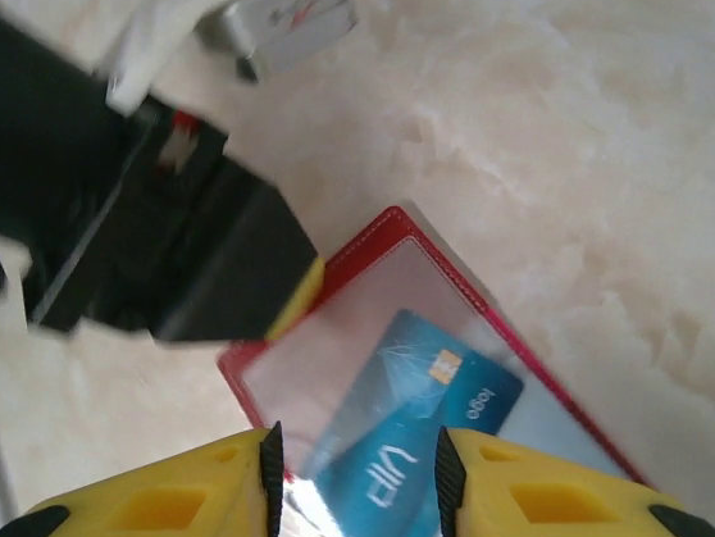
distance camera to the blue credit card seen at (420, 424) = 7.2 inches
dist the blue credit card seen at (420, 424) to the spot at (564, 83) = 6.0 inches
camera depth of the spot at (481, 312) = 7.6 inches
